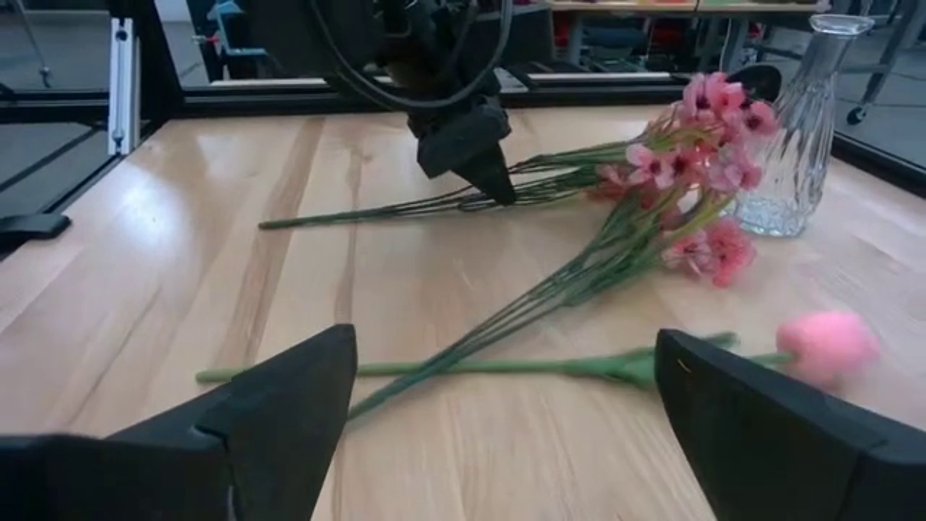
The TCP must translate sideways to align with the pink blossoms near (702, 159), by 13.4 cm right.
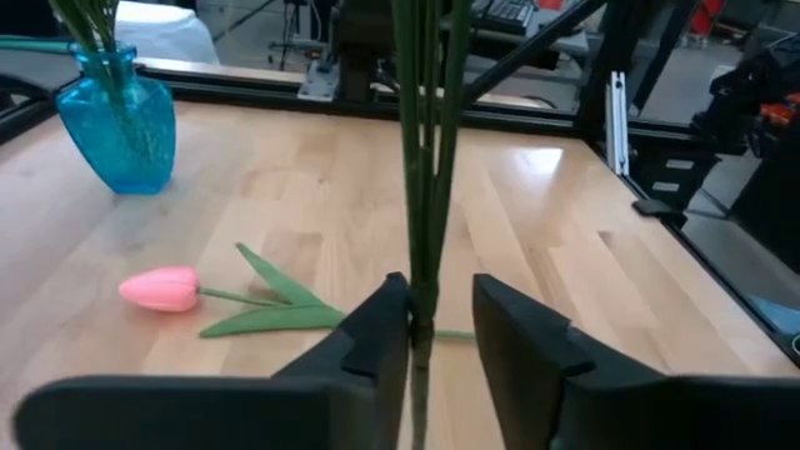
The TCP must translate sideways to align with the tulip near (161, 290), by 16.9 cm left.
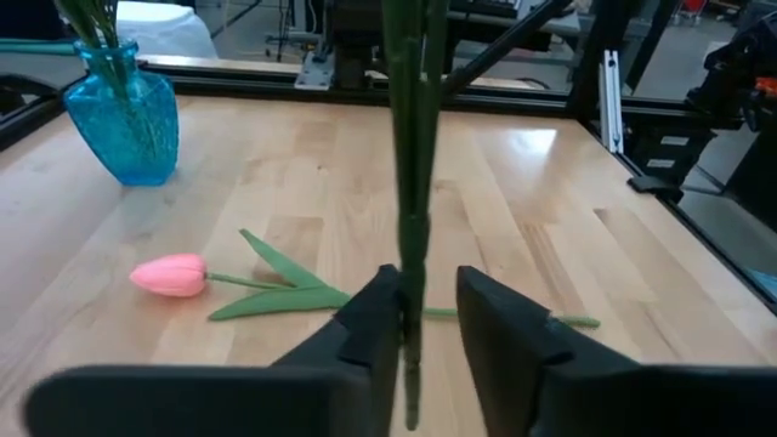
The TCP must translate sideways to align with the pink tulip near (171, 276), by 16.1 cm left.
